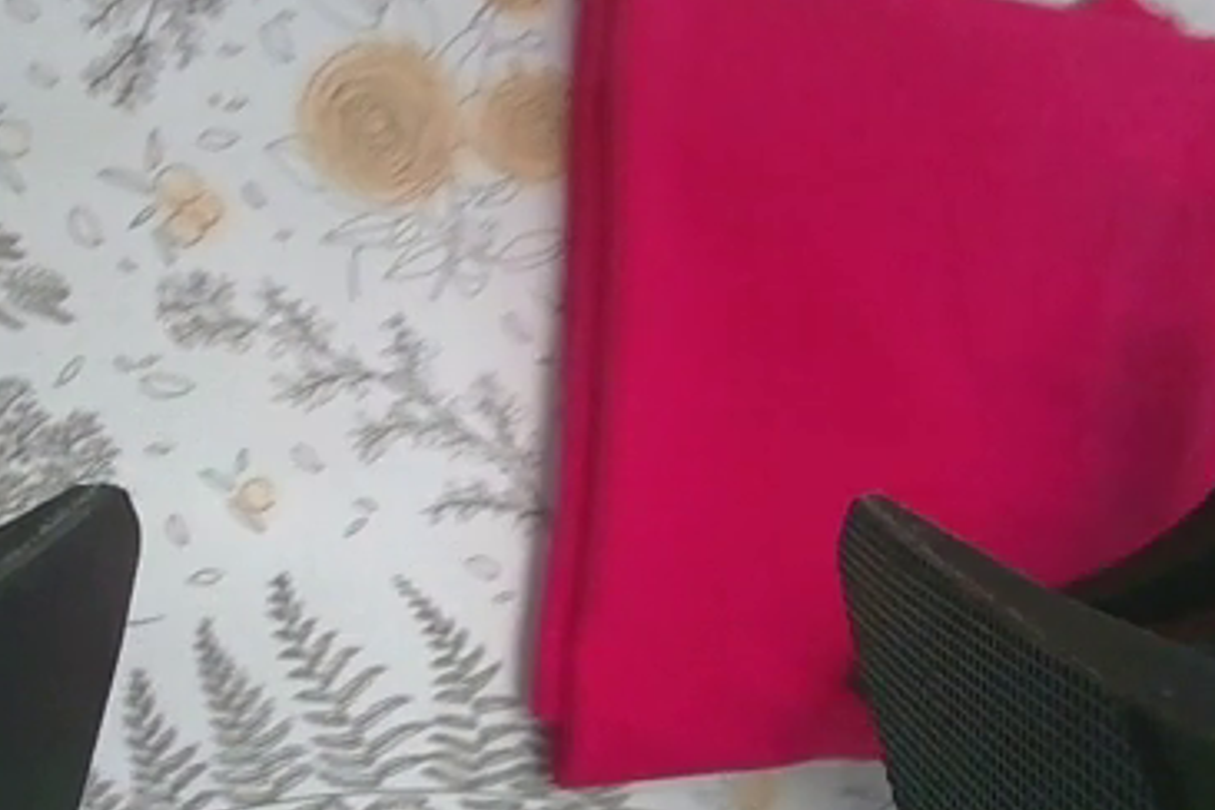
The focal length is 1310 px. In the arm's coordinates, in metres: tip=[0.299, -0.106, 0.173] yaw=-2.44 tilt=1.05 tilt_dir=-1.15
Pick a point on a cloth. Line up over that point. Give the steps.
Cloth: pixel (917, 240)
Going straight down, the gripper lands at: (179, 517)
Error right in the picture: about 0.187 m
Error up in the picture: about 0.075 m
Picture right, in the arm's axes = (cos(yaw), sin(yaw)) = (cos(-2.44), sin(-2.44)) = (-0.764, -0.645)
Picture up, in the arm's axes = (-sin(yaw), cos(yaw)) = (0.645, -0.764)
Move = error right * picture right + error up * picture up = 0.187 * (-0.764, -0.645) + 0.075 * (0.645, -0.764) = (-0.094, -0.178) m
Goal = tip + move = (0.299, -0.106) + (-0.094, -0.178) = (0.205, -0.284) m
Distance to move = sqrt((-0.094)^2 + (-0.178)^2) = 0.201 m
Lined up to begin with (within 0.02 m)? 0.201 >= 0.02, so no
